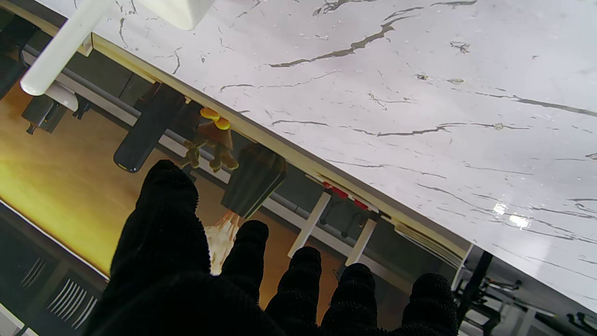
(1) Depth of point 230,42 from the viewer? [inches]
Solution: 9.0
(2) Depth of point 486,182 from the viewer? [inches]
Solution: 7.8
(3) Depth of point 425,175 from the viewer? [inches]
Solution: 9.7
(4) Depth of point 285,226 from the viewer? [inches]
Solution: 25.3
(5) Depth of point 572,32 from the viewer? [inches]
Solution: 3.4
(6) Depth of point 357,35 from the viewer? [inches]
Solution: 5.6
